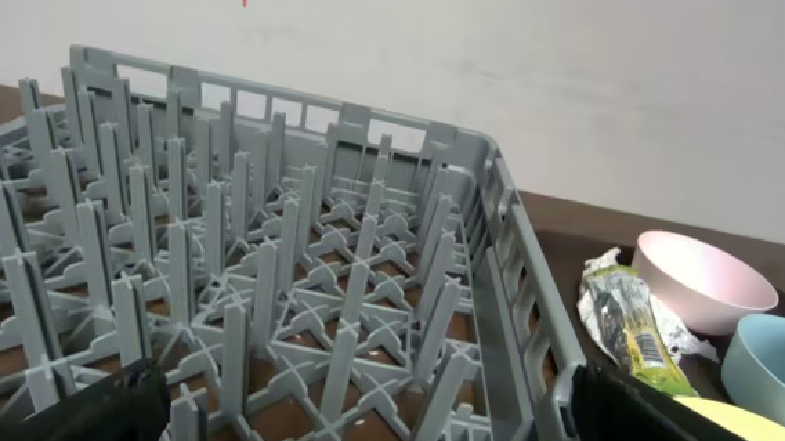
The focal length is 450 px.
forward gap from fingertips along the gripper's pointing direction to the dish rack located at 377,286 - 22.9 cm
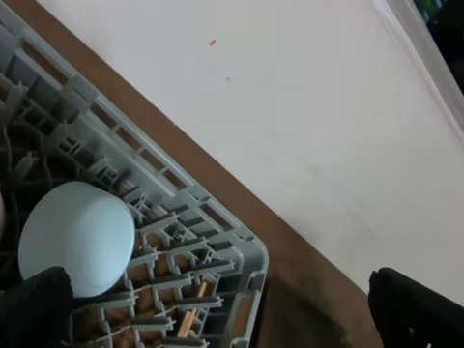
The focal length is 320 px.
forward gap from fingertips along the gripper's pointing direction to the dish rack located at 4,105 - 26.9 cm
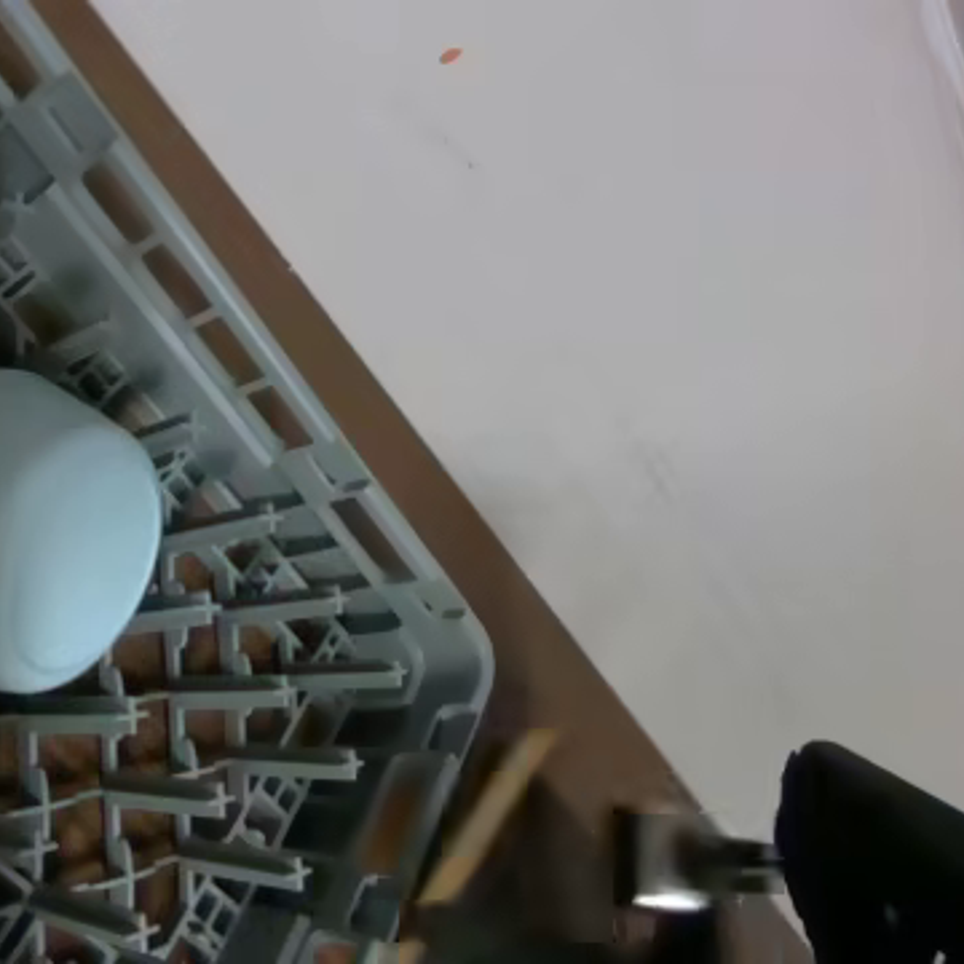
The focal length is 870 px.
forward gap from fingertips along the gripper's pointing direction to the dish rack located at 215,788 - 18.8 cm
